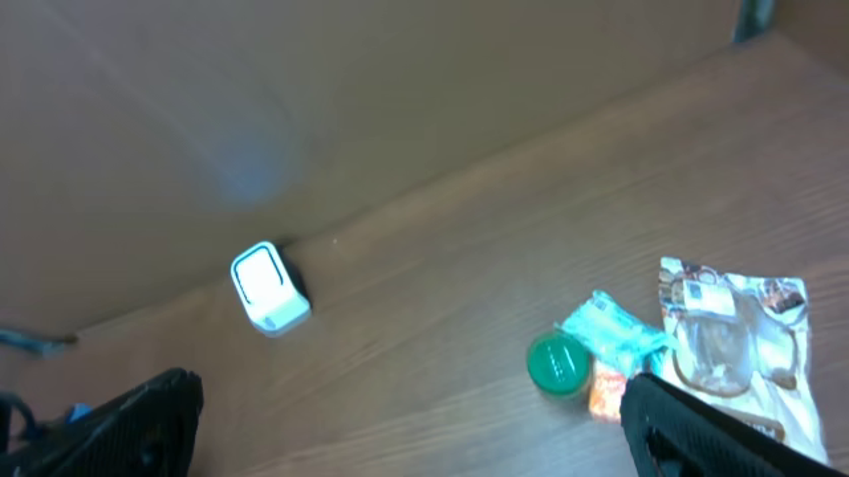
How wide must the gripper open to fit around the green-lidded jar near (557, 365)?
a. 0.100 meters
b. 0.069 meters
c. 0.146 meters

b

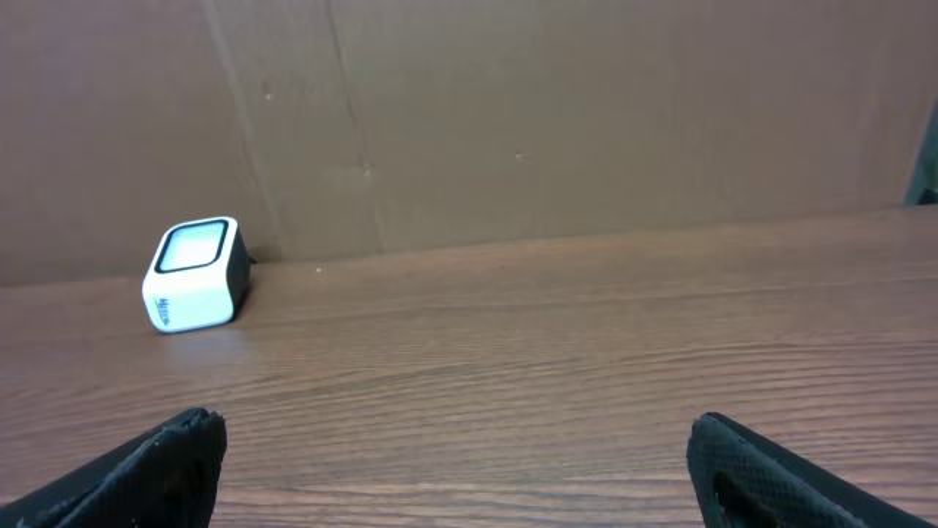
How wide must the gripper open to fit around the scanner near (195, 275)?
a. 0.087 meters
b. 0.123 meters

b

